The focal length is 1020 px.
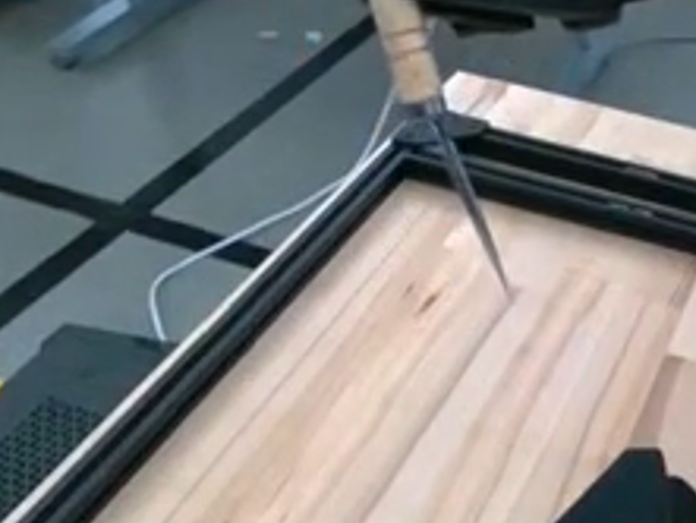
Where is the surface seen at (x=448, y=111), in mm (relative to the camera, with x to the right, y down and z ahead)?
(87, -126, 874)

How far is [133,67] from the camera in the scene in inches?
114.27

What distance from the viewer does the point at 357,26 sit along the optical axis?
3.07m

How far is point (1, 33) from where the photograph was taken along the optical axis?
10.064 ft

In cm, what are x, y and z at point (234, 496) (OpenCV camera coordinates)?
(-5.9, 13.0, 59.2)

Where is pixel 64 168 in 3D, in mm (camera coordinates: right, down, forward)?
(-602, -201, 2522)

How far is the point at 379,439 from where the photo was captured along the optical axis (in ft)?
2.02

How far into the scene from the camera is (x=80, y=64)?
9.576 ft

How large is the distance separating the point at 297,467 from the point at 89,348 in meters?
0.40

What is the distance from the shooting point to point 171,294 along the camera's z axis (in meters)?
2.14

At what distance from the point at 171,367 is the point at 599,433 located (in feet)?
0.86

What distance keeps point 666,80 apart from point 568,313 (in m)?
2.24

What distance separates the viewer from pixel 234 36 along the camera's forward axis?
9.943ft

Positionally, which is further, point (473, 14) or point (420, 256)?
point (420, 256)

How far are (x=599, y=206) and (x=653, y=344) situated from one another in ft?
0.49

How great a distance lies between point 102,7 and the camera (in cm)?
302.9

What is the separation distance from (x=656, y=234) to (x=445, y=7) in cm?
42.5

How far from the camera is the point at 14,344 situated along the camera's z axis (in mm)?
2059

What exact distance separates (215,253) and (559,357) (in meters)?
1.62
